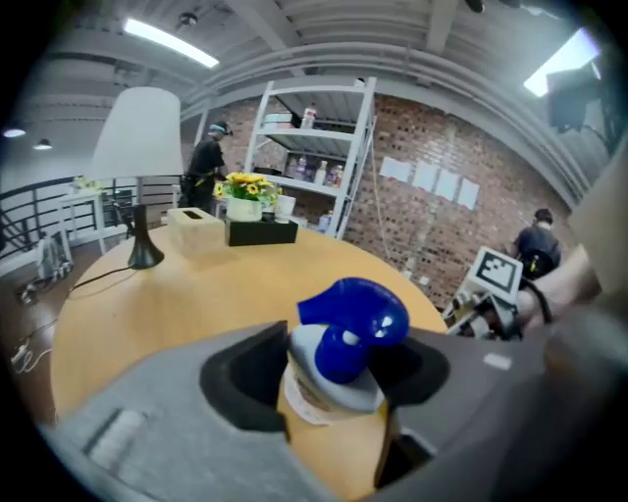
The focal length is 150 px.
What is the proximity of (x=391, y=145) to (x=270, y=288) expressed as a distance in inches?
67.89

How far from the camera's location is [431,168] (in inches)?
47.37

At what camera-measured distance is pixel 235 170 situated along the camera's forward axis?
1.886 meters

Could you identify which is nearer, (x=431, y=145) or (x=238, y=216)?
(x=238, y=216)

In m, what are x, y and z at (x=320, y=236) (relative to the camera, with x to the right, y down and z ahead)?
(-0.002, -0.061, 0.774)

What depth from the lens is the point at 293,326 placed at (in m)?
0.225

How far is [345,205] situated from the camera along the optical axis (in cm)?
155.9

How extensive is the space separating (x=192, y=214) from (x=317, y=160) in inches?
59.43

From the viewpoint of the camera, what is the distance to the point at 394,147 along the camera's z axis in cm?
126.4

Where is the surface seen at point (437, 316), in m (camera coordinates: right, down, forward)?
(0.317, 0.186, 0.322)

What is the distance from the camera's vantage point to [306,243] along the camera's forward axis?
0.620 meters

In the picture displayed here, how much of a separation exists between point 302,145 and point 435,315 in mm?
1657

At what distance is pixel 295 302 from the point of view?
0.927ft

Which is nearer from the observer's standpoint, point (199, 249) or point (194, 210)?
point (199, 249)

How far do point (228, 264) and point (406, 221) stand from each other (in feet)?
5.276

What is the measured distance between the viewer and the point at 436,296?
4.918 feet

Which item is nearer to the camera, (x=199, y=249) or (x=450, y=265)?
(x=199, y=249)

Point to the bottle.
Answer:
(339, 368)
